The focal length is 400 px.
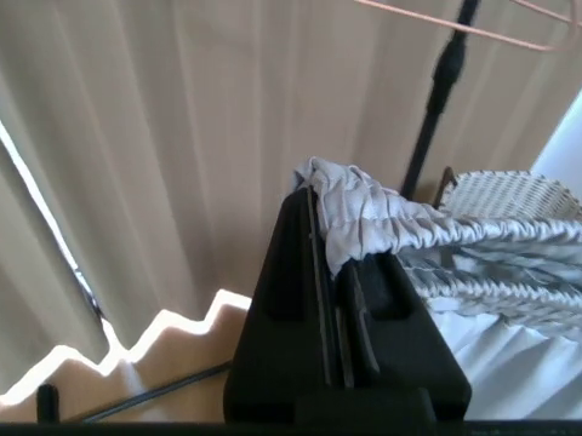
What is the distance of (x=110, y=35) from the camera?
56.1 cm

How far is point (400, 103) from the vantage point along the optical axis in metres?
0.848

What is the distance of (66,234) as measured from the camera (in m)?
0.746

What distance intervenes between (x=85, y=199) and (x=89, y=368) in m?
0.518

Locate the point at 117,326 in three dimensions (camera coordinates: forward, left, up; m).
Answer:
(0.962, 0.430, -0.267)

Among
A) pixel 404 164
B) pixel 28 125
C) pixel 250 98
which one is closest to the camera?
pixel 28 125

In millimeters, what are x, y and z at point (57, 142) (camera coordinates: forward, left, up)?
(633, 380, 123)

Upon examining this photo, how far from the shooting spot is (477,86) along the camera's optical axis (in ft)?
3.050

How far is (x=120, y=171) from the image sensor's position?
0.725 meters

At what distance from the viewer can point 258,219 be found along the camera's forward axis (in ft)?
2.994

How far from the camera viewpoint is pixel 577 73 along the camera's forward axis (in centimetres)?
107.1

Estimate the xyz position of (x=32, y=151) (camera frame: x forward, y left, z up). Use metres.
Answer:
(0.619, 0.413, 0.105)

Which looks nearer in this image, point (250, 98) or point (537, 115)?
point (250, 98)

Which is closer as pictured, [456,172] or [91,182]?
[91,182]

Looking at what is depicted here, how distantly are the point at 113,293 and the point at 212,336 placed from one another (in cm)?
30.4

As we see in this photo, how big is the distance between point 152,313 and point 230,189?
0.435 meters

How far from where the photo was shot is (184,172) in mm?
769

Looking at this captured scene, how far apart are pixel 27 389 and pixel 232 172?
2.437 feet

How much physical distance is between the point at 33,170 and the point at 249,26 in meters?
0.425

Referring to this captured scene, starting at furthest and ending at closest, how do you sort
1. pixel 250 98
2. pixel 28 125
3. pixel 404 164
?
pixel 404 164
pixel 250 98
pixel 28 125

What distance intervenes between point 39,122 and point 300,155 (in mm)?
477

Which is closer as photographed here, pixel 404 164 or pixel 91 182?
pixel 91 182

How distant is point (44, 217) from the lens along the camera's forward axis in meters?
0.707
